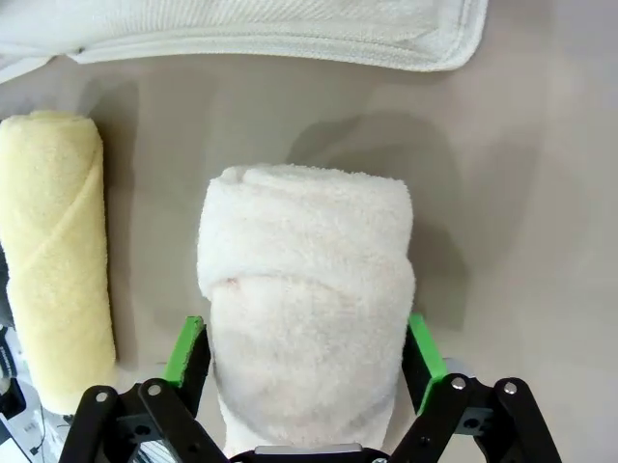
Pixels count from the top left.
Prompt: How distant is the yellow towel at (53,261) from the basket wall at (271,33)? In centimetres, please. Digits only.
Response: 17.7

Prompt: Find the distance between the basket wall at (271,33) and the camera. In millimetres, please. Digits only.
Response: 131

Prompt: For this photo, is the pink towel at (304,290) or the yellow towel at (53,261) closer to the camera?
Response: pink towel

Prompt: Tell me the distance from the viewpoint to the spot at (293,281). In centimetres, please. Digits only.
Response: 9.9

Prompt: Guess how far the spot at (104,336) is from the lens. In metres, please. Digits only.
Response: 0.223

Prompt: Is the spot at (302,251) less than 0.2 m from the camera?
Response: yes

